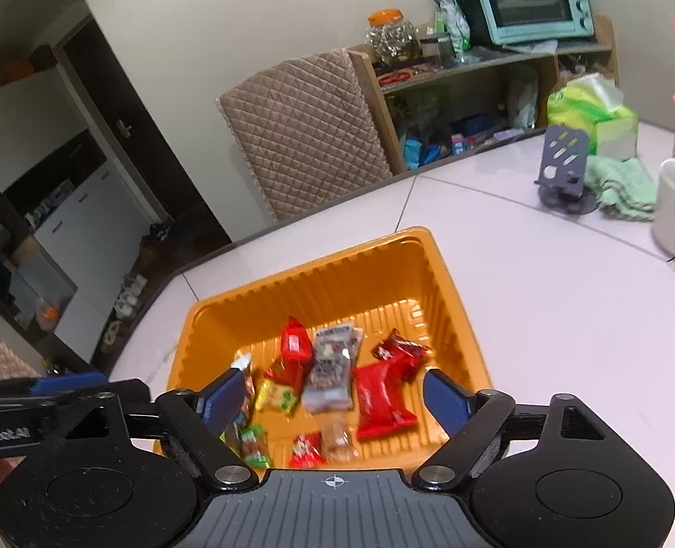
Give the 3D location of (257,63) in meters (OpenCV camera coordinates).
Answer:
(-0.281, -0.759, 1.059)

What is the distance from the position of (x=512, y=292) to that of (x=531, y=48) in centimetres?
94.8

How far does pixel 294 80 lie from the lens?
3.077ft

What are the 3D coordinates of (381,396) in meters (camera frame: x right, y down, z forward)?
(0.034, 0.094, 0.255)

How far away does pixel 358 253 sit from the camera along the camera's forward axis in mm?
333

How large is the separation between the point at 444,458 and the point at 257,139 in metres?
1.107

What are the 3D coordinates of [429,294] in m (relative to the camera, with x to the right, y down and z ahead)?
(0.081, 0.018, 0.300)

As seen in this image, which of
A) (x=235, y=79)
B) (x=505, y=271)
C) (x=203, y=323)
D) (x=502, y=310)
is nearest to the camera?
(x=502, y=310)

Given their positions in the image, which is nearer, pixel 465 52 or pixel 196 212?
pixel 465 52

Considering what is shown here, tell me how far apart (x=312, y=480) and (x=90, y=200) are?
2878mm

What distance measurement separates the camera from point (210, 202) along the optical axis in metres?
1.405

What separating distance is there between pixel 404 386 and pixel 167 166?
3082 millimetres

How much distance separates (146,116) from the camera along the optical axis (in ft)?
7.915

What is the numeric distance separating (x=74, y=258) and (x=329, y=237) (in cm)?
222.8

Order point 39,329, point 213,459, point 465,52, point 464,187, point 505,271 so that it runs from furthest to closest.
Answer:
point 39,329 → point 465,52 → point 464,187 → point 505,271 → point 213,459

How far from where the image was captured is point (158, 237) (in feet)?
8.984

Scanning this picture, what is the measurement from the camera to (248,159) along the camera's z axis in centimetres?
105.6

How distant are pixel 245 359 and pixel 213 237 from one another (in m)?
2.326

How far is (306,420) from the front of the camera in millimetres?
294

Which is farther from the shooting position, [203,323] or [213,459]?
[203,323]

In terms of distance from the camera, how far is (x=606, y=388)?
0.208 meters

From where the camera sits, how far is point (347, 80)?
0.939m
